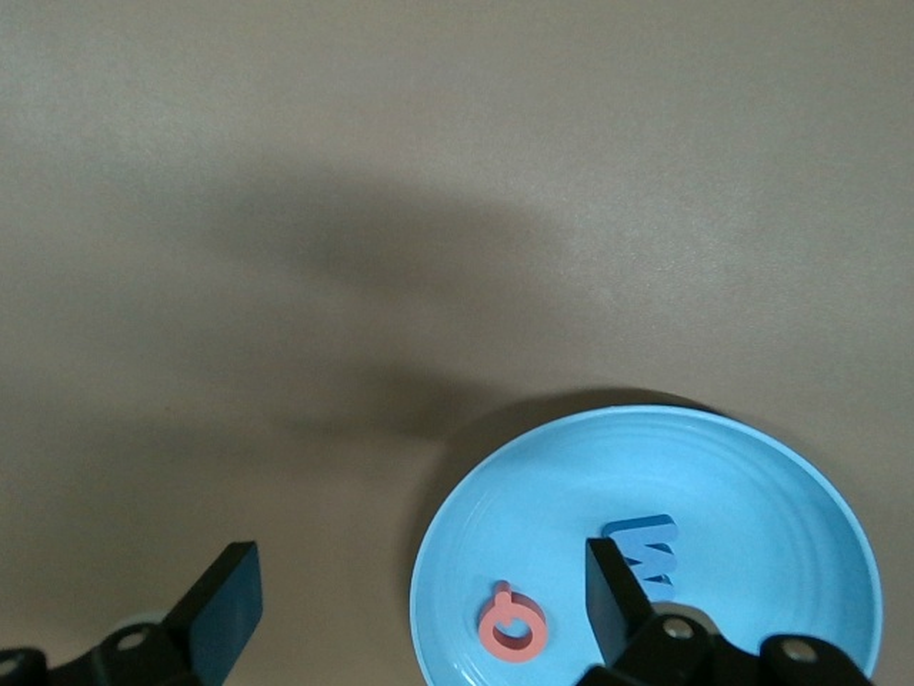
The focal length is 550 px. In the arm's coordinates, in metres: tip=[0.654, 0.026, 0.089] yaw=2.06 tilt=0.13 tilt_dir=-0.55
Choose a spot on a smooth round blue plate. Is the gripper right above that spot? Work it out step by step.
Smooth round blue plate: at (773, 550)
Where the gripper would land: (457, 439)
Gap right in the image ≈ 0.142 m
Gap up in the image ≈ -0.047 m
Image right, in the arm's axes = (cos(yaw), sin(yaw)) = (cos(2.06), sin(2.06)) = (-0.470, 0.883)
Image up, in the arm's axes = (-sin(yaw), cos(yaw)) = (-0.883, -0.470)
Move = gap right × image right + gap up × image up = 0.142 × (-0.470, 0.883) + (-0.047) × (-0.883, -0.470) = (-0.025, 0.147) m
New position = tip + move = (0.654, 0.026) + (-0.025, 0.147) = (0.629, 0.173) m
Distance to move = √((-0.025)² + 0.147²) = 0.149 m
Lined up (within 0.02 m)? 0.149 ≥ 0.02, so no
